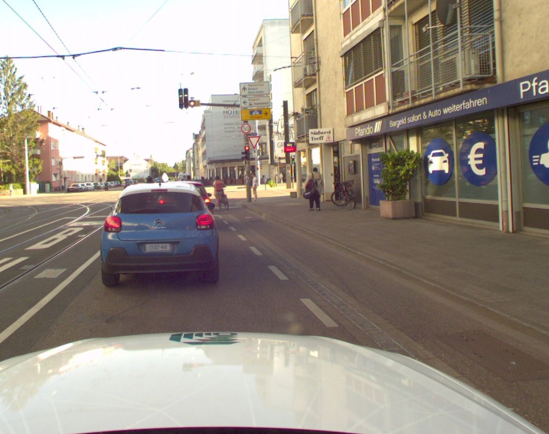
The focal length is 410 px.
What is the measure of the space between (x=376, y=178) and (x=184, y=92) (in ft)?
40.3

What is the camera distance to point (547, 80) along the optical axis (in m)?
7.53

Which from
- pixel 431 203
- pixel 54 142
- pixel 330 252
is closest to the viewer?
pixel 330 252

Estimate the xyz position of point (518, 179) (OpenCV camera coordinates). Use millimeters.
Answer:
(4629, -792, 9123)

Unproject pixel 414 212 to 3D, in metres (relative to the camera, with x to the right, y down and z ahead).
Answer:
(3.67, -0.18, 12.25)

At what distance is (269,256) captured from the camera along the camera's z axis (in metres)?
8.25

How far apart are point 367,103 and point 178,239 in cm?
970

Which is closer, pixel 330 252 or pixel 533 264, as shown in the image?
pixel 533 264

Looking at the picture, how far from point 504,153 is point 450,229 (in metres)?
1.86

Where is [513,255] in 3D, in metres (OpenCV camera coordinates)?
(3.52, 0.52, 7.19)

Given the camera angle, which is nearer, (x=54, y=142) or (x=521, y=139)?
(x=521, y=139)

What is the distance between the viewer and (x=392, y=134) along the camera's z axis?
13.7 meters

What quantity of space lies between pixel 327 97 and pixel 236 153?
56320 millimetres

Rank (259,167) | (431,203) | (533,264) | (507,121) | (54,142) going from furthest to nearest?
1. (54,142)
2. (259,167)
3. (431,203)
4. (507,121)
5. (533,264)

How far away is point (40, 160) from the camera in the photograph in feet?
206

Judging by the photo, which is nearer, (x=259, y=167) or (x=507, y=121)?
(x=507, y=121)

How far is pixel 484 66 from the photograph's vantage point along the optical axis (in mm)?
9335

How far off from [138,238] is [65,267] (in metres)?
2.44

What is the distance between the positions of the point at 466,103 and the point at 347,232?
365cm

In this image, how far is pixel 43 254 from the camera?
26.6 feet

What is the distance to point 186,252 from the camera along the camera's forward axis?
218 inches

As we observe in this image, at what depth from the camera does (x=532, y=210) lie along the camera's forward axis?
8.96 m

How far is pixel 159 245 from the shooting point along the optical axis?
5.51 meters
